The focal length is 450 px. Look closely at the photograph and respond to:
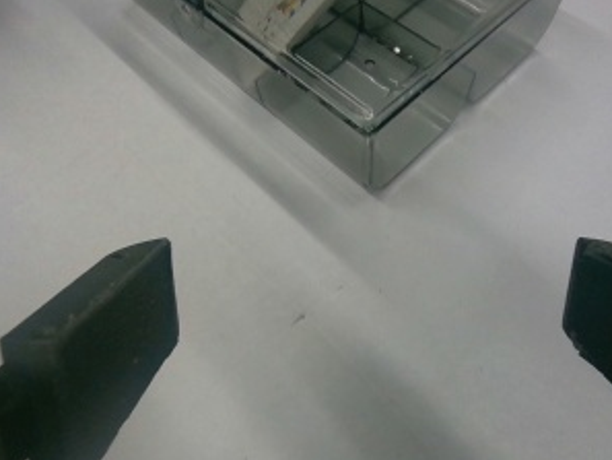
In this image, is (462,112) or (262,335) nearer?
(262,335)

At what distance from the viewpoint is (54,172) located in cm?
20.3

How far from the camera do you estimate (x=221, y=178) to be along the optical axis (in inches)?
7.55

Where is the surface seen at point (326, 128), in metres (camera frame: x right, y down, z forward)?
(0.008, -0.036, 0.158)

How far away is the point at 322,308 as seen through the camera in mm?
162

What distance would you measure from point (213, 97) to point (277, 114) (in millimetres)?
36

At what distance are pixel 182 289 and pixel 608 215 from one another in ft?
0.541

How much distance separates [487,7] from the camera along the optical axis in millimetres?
217

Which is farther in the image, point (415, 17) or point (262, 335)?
point (415, 17)

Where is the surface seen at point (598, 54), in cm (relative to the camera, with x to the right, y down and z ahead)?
(13.5, -8.1, 19.8)

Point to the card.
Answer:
(283, 7)

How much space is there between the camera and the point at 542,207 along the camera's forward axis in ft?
0.555

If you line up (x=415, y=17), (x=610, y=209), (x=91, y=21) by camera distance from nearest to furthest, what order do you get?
1. (x=610, y=209)
2. (x=415, y=17)
3. (x=91, y=21)

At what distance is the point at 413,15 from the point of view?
220 millimetres

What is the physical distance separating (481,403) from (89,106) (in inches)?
8.32

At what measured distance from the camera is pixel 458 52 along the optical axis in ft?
0.483

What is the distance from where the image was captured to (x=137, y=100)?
0.217 m
